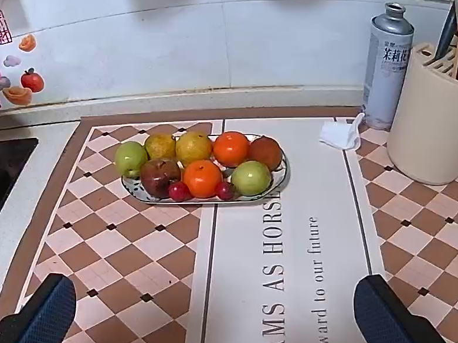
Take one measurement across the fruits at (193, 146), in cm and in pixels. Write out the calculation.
Real size ≈ 6.0 cm
Edge pixels: (175, 153), (210, 141)
Size in pixels = sqrt((210 - 175)^2 + (153 - 141)^2) = 37 px
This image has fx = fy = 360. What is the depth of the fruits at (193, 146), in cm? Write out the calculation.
Depth = focal length * real size / size in pixels = 360 * 6.0 / 37 = 58.4 cm
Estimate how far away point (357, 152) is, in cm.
61.6
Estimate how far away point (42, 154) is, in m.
0.714
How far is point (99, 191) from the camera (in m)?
0.616
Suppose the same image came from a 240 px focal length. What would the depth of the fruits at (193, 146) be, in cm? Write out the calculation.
Depth = focal length * real size / size in pixels = 240 * 6.0 / 37 = 38.9 cm
